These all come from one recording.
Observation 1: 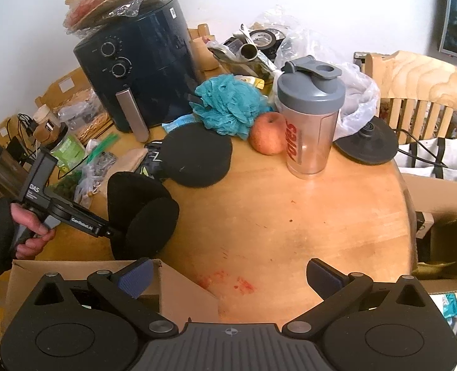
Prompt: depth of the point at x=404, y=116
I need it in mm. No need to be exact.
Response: roughly 470mm

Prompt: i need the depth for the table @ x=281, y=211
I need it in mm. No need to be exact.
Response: roughly 371mm

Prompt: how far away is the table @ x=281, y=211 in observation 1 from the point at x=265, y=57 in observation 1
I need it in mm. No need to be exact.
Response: roughly 336mm

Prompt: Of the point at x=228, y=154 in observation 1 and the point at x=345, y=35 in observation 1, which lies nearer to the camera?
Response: the point at x=228, y=154 in observation 1

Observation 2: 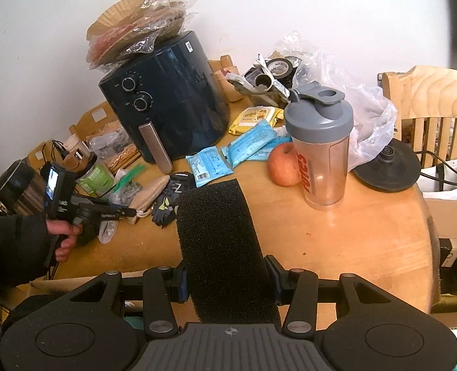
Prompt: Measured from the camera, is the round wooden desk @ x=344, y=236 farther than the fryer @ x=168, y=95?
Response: no

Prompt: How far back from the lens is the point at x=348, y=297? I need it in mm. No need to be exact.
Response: roughly 66mm

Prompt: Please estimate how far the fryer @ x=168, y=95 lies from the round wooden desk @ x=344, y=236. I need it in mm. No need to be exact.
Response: roughly 441mm

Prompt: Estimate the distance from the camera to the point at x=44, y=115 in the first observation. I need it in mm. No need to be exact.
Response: roughly 440mm

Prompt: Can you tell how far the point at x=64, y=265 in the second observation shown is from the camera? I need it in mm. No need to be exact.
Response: roughly 496mm

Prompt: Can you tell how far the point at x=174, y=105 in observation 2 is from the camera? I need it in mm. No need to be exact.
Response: roughly 496mm

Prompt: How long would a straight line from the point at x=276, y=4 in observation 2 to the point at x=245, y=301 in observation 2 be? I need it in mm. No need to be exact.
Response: roughly 842mm

